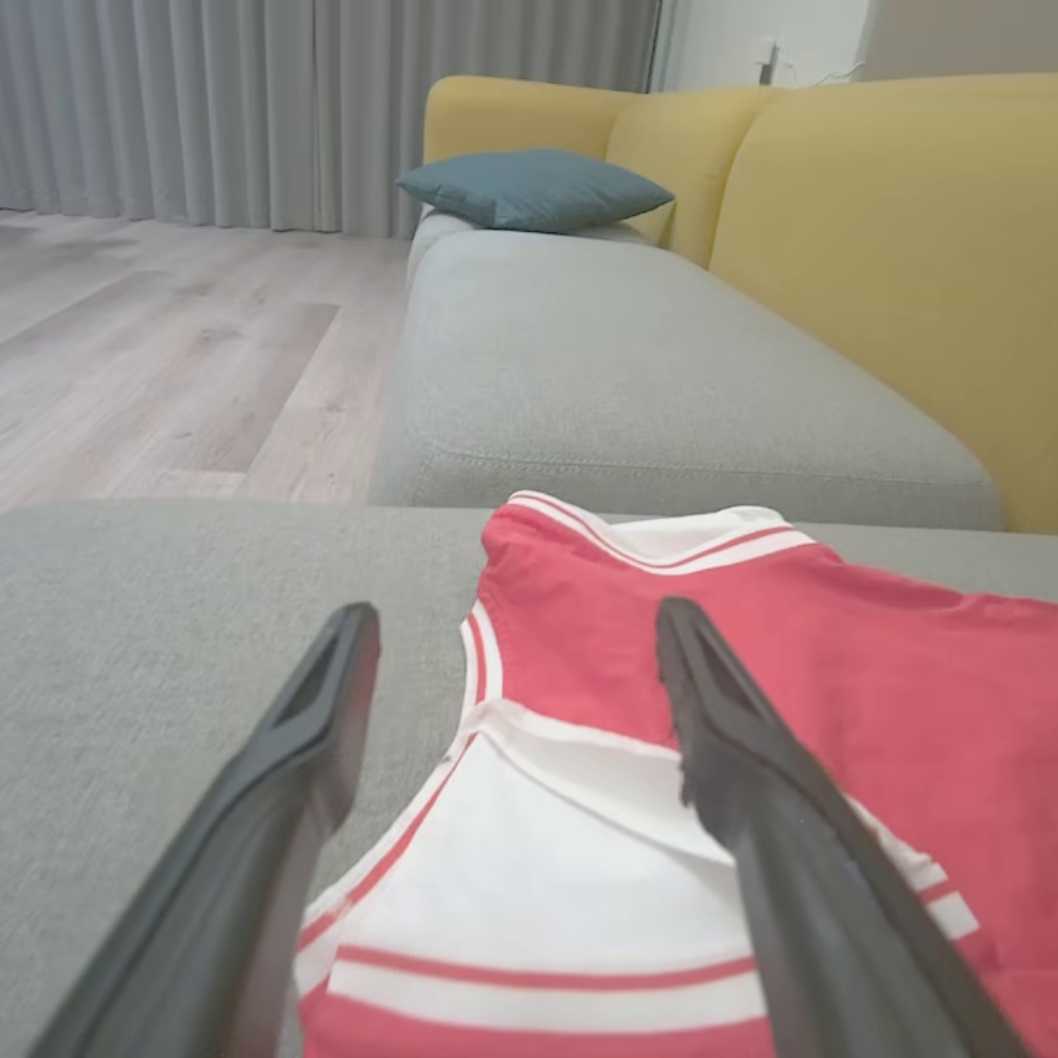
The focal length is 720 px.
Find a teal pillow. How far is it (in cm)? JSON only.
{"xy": [537, 187], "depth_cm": 153.2}
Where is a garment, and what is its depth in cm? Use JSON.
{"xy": [1042, 795], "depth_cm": 23.6}
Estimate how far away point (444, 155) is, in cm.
252.7
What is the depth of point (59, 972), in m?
0.18
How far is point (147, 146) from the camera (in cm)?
316.3
